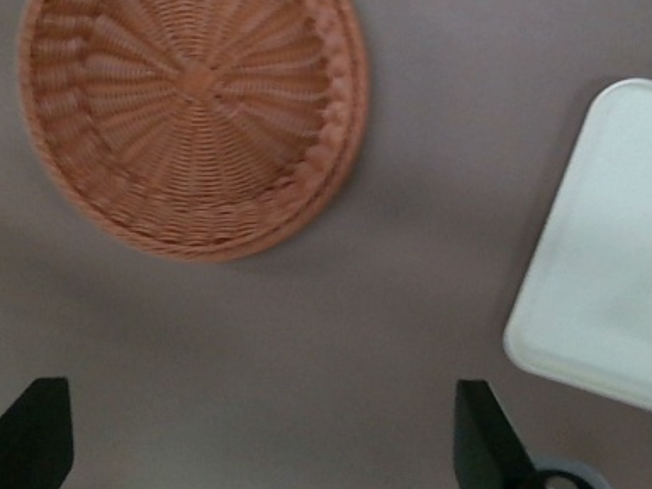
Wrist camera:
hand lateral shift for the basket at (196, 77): 89 millimeters to the left
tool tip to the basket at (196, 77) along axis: 420 millimeters
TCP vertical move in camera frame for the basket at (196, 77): up
